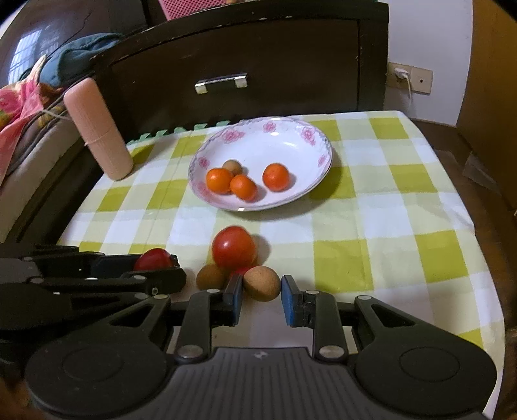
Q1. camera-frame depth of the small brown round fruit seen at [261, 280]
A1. 5.5 inches

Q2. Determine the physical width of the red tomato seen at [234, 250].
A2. 1.6 inches

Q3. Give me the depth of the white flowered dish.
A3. 13.1 inches

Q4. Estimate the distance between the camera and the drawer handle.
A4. 13.7 inches

